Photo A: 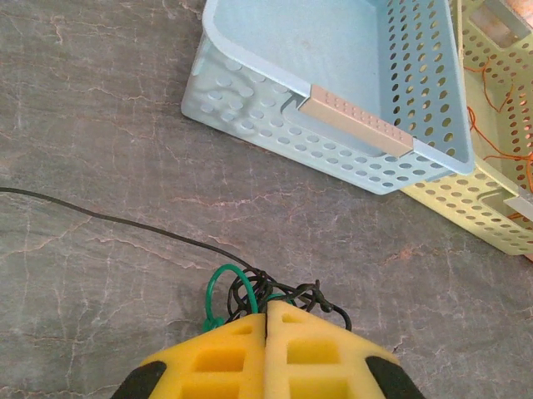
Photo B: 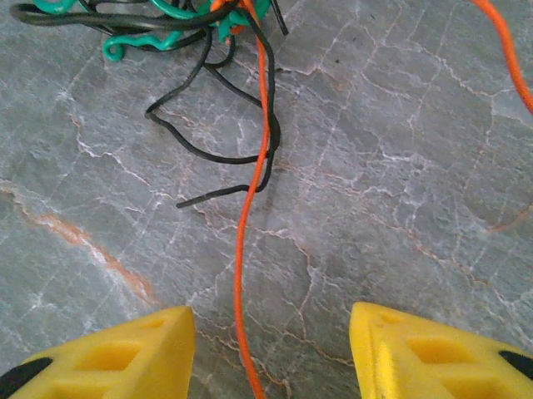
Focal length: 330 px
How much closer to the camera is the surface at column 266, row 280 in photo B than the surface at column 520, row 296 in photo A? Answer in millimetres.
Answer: 259 millimeters.
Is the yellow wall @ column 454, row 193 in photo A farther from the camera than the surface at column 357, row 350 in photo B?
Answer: Yes.
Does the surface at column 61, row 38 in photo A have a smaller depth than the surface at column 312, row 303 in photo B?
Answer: No.
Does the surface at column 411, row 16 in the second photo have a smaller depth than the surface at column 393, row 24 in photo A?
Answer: Yes.
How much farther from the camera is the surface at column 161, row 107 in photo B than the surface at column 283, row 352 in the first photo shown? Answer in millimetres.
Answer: 59 millimeters.
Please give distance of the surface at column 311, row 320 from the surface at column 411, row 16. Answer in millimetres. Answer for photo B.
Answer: About 109 millimeters.
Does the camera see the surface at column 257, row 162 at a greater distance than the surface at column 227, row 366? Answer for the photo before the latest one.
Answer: Yes.
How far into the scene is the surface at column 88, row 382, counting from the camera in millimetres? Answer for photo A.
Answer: About 160 millimeters.
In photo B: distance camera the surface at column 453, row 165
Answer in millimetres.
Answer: About 100 millimeters.
